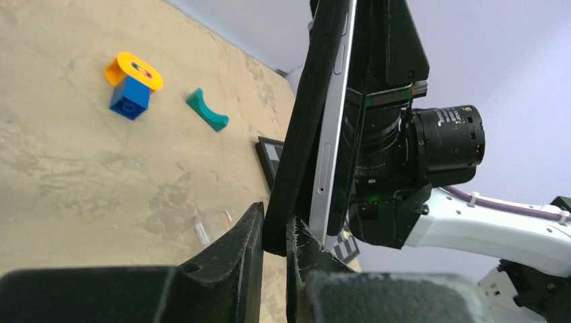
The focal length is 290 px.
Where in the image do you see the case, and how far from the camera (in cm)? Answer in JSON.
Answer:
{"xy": [299, 148], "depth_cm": 12.0}

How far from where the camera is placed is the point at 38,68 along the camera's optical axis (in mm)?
301

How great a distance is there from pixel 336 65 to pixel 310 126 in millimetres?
30

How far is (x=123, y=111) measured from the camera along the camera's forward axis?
361 millimetres

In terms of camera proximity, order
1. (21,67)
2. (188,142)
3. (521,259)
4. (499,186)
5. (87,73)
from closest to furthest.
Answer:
(21,67)
(521,259)
(87,73)
(188,142)
(499,186)

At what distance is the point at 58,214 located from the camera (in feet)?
0.857

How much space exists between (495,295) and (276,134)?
52.5 cm

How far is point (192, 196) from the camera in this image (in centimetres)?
40.5

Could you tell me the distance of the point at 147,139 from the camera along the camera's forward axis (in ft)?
1.253

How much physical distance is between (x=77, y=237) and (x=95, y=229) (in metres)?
0.018

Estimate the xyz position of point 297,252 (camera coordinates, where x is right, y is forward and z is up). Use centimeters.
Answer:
(0.2, 8.6, -2.6)

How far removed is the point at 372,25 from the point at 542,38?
0.797 m

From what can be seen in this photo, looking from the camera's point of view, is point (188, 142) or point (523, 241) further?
point (188, 142)

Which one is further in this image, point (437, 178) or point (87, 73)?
point (87, 73)

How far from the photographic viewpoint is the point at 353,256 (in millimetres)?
760

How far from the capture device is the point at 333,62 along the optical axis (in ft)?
0.403

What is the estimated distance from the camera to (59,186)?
271 mm

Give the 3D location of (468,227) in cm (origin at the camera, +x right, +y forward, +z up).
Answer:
(18.3, 29.4, -6.5)

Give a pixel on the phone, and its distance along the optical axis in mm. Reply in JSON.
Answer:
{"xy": [330, 155], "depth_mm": 128}
